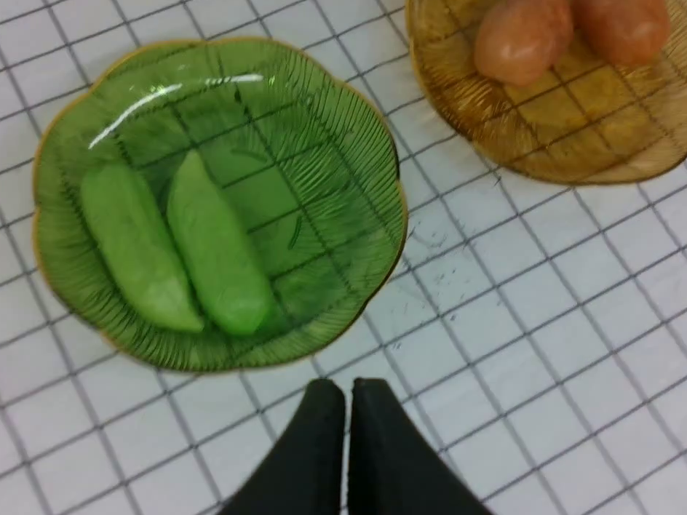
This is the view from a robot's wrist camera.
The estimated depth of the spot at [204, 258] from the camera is 16.3 inches.
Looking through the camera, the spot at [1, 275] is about 17.5 inches away.
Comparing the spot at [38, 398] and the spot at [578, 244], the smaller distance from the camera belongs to the spot at [38, 398].
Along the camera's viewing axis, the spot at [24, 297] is 17.4 inches out.
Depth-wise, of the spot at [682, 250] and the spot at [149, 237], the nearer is the spot at [149, 237].
